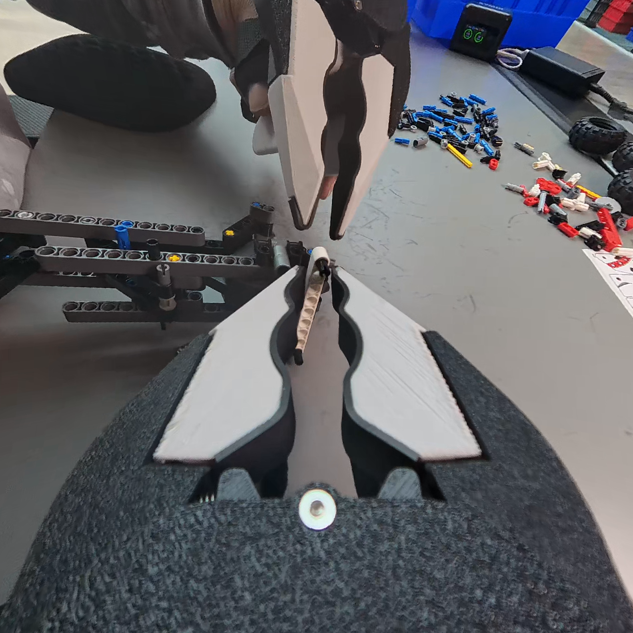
What's the depth to the chassis near 136,262? No need to be exact. Spell it out. -> fifteen centimetres
Is point 272,574 or is point 321,280 the farther one from the camera? -> point 321,280
Tell me the distance between the camera and the tan beam near 309,308. No need to be exact. Spell it out. -> fifteen centimetres
what depth is point 412,122 at
No need to be exact. Spell it out. -> thirty-six centimetres
What distance separates point 64,42 from the camera? No need to be exact. Spell it out. -> thirty-two centimetres
Is point 378,27 in excess of 30 centimetres from the lens? -> no
